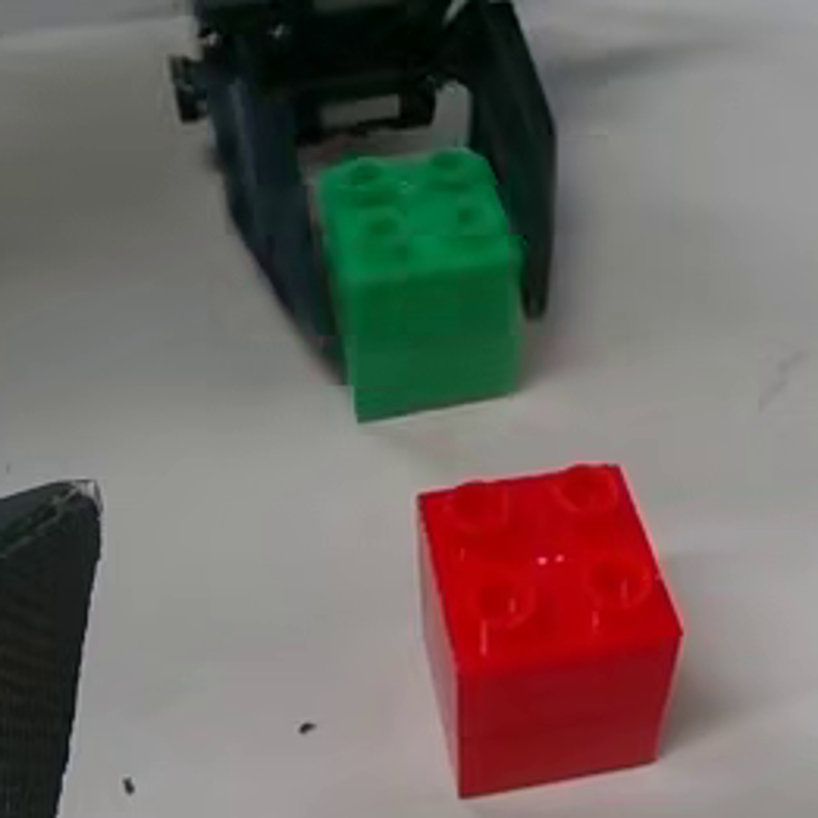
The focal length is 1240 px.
Does the red cube @ column 550, row 622 come before or after the image centre in a left-to-right scan? After.
Suppose a pointer is wrongly resting on the red cube @ column 550, row 622 instead of the green cube @ column 418, row 230. To fix it, should it slide left or right in the picture? Left.
